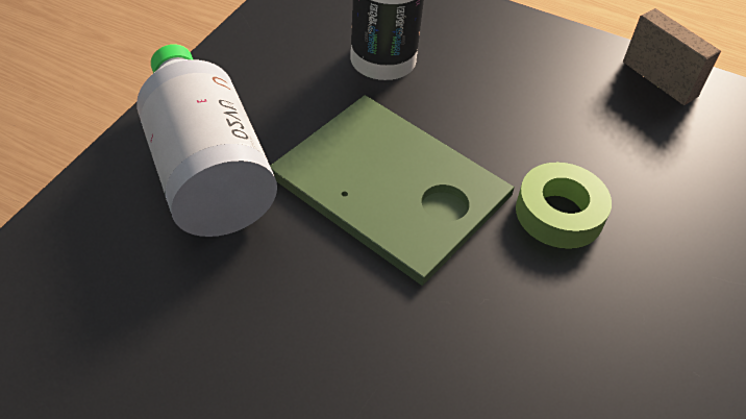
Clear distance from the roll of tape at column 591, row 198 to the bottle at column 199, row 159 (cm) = 16.2cm
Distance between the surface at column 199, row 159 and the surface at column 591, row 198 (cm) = 25.7cm
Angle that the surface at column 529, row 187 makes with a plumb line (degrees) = 90 degrees
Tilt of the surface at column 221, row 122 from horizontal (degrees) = 18 degrees
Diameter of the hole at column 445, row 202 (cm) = 3.3cm
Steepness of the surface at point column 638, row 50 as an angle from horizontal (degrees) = 90 degrees
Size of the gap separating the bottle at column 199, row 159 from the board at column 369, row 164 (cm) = 1.3cm
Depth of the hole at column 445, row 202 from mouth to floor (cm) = 0.8cm
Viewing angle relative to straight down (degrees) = 40 degrees
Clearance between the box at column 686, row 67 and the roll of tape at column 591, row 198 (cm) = 13.5cm
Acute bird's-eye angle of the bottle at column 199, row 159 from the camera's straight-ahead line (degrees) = 27 degrees
